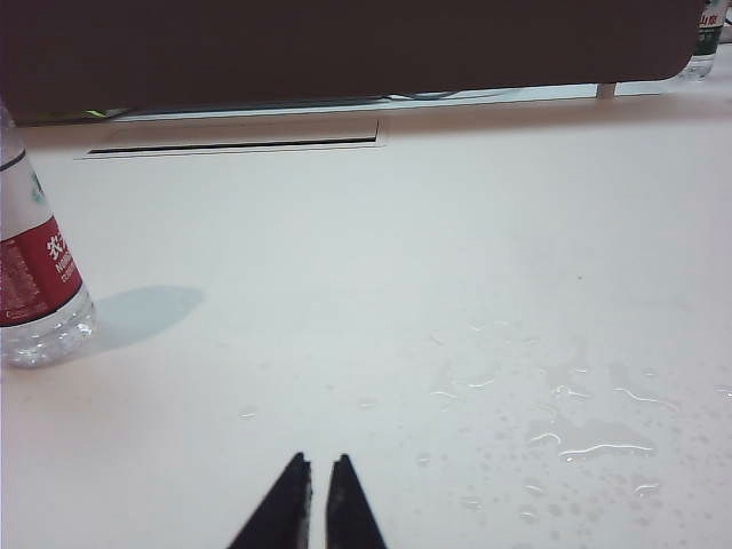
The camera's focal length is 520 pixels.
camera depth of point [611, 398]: 280 millimeters
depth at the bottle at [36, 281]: 308 millimeters
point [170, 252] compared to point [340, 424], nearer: Point [340, 424]
